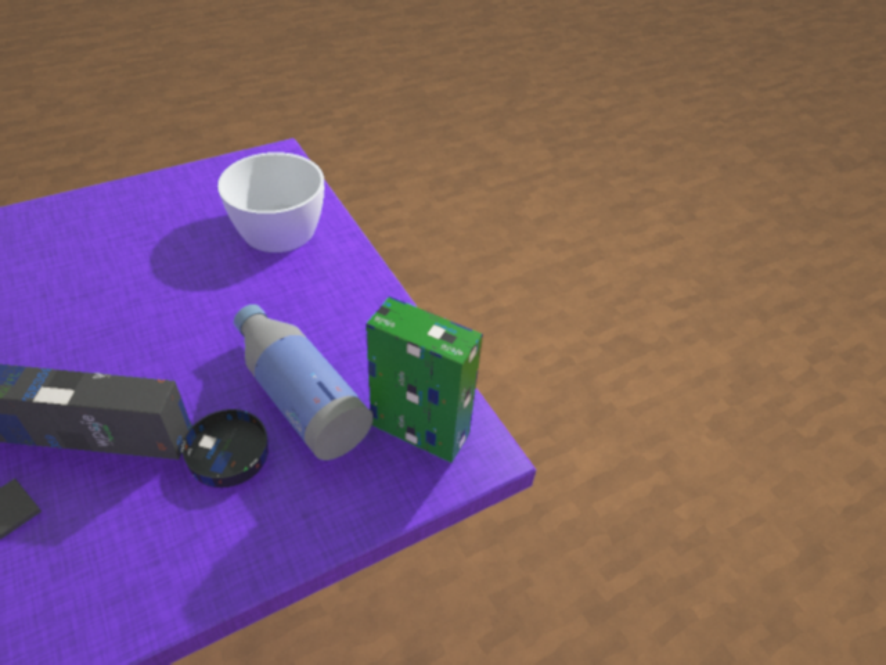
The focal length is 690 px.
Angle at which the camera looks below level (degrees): 47°
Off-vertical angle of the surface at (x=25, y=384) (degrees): 90°
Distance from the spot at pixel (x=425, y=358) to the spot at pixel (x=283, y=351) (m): 0.151 metres
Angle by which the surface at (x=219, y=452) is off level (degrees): 0°
